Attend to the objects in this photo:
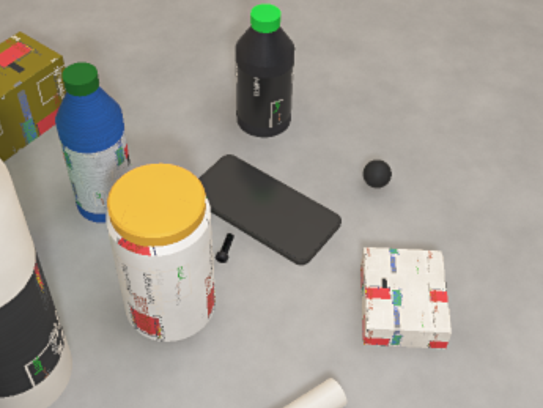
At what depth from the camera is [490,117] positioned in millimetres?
889

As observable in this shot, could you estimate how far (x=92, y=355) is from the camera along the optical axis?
0.685 m

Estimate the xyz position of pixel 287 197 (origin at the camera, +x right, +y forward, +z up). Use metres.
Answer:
(0.016, 0.795, 0.007)

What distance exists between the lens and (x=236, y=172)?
2.675 feet

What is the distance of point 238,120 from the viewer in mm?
866

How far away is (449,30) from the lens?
38.99 inches

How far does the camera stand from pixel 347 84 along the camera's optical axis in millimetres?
920

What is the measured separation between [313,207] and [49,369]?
0.301 meters

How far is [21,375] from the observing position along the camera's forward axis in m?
0.601

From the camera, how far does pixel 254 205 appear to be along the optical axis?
0.787 m

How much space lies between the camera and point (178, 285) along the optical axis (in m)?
0.628

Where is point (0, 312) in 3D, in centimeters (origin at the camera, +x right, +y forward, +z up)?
(-18.5, 53.8, -7.4)

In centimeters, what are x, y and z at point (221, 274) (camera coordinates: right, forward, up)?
(-4.8, 74.2, -6.7)

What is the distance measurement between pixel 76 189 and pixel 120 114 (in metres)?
0.095
